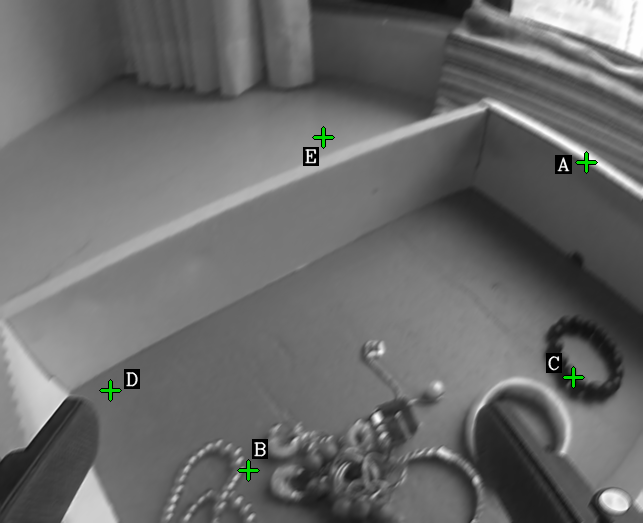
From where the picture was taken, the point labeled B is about 10 inches away.
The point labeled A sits 14 inches from the camera.
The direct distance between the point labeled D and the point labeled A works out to 17 inches.
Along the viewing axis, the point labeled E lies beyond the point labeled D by 11 inches.
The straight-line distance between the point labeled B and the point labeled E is 16 inches.
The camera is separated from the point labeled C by 12 inches.
